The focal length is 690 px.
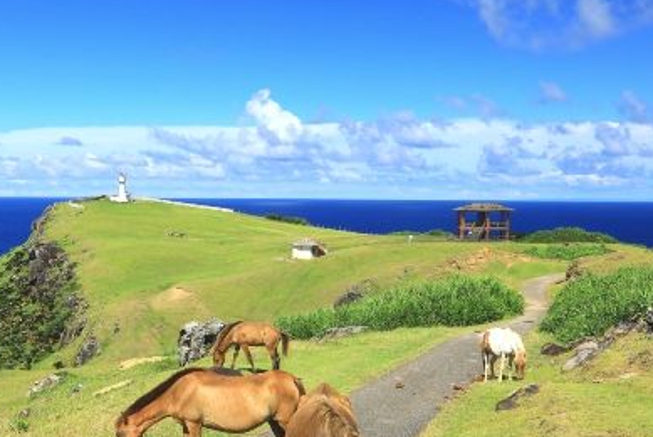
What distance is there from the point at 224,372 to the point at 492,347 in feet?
42.6

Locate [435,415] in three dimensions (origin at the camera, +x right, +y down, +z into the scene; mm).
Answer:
(3226, 5909, 20833)

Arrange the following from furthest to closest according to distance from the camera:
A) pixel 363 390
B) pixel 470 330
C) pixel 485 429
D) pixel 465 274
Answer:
pixel 465 274
pixel 470 330
pixel 363 390
pixel 485 429

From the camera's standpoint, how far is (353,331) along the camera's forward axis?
1560 inches

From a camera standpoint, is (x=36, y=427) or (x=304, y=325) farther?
(x=304, y=325)

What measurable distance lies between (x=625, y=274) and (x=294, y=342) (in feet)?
63.7

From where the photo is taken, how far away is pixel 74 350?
6223cm

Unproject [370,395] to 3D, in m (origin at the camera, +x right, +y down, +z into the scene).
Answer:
(1.44, 5.95, 23.16)

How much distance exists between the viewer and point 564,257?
6638 centimetres

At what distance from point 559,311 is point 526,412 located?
63.8ft

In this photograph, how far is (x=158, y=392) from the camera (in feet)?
48.8

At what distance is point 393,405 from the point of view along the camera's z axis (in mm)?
22004

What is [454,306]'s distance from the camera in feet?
139

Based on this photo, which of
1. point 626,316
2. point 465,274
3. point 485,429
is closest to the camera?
point 485,429

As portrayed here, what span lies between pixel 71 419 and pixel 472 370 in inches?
606

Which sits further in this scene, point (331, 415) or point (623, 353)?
point (623, 353)

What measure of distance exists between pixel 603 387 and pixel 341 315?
24348 mm

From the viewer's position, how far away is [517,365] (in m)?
25.4

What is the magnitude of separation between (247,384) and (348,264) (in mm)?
54436

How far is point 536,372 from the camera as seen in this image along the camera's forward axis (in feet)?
89.2

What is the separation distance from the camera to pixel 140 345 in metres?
58.1

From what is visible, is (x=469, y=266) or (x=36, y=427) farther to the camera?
(x=469, y=266)

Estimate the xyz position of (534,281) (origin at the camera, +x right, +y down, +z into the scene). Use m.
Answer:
(16.28, 5.12, 56.99)
